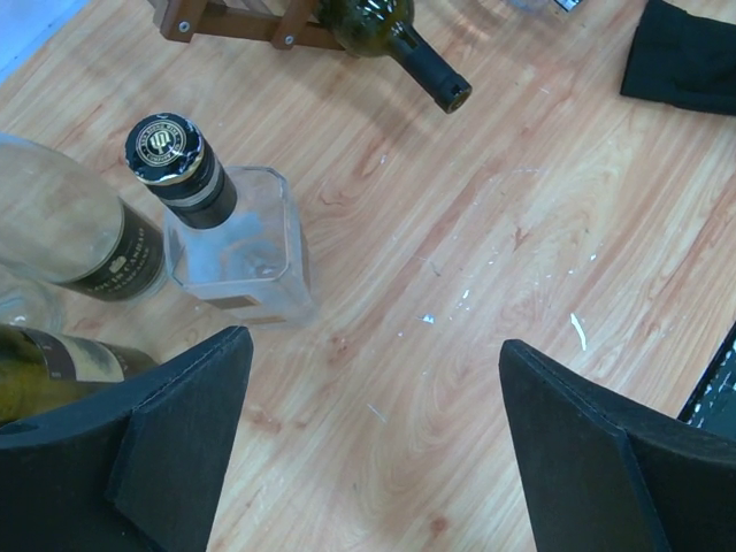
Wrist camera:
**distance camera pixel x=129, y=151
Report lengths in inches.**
Approximately 7.1 inches

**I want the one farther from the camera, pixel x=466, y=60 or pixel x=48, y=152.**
Pixel x=466, y=60

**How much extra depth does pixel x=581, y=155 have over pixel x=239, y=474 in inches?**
Approximately 2.7 inches

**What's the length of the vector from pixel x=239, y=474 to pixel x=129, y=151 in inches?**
Approximately 12.5 inches

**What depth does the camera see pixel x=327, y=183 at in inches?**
Approximately 18.7 inches

